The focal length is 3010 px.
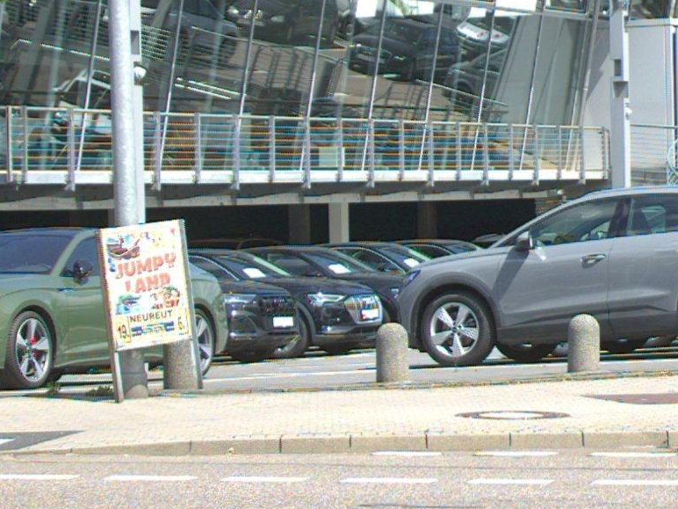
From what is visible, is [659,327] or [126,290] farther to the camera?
[659,327]

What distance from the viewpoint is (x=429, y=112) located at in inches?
2119

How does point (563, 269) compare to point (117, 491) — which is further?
point (563, 269)

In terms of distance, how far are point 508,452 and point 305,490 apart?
2.66 meters

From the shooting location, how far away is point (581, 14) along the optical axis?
64879 millimetres

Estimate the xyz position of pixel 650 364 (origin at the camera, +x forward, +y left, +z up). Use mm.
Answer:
(26794, -2778, -972)

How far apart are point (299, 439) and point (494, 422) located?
1701mm

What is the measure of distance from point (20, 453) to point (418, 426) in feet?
8.51

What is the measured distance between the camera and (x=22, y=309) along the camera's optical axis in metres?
24.8

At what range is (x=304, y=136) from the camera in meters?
49.2

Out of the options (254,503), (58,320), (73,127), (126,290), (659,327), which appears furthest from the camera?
(73,127)

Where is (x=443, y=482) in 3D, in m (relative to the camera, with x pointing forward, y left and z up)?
(16.92, -0.58, -1.27)

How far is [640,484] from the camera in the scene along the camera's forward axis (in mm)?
16673

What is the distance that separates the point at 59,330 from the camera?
25262mm

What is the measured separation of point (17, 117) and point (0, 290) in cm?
1920

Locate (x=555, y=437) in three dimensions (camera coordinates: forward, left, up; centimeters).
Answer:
(1927, -139, -117)

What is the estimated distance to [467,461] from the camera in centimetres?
1855

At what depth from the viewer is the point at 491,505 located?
15758mm

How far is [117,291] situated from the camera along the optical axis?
26.1 meters

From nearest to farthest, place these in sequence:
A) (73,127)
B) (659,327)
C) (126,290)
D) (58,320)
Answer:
(126,290) < (58,320) < (659,327) < (73,127)

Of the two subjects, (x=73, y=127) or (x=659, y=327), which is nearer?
(x=659, y=327)

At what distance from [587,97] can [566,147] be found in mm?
5908

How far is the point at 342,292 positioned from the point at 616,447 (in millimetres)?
22820
